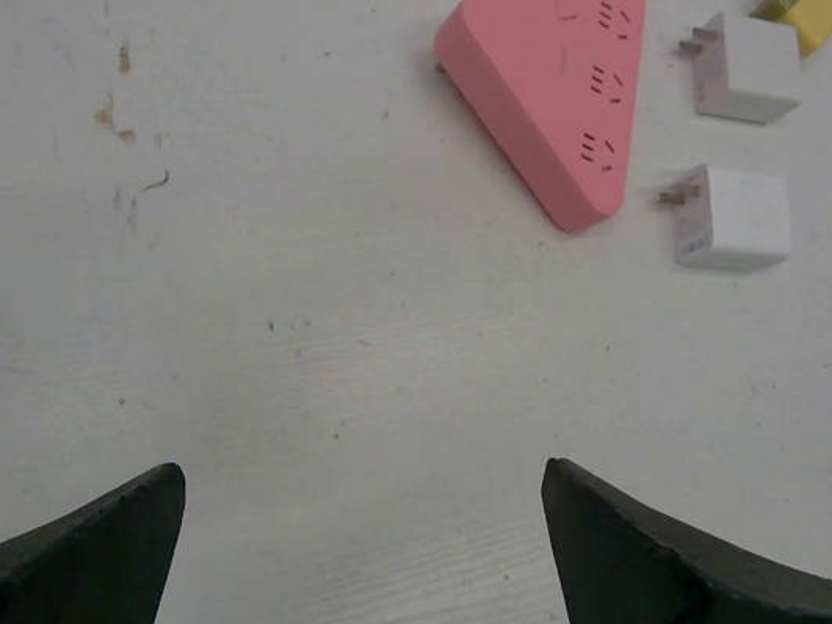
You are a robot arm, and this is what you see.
Is a rightward sweep from the image centre the one that risks meeting the white charger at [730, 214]?

yes

Would it be wrong to say the yellow plug is in the left half of the picture?

yes

Suppose the white charger stays put and the gripper edges left from the camera's view. Does the gap between them shrink?

no

If only the right half of the picture were kept, would the yellow plug be cropped out?

no

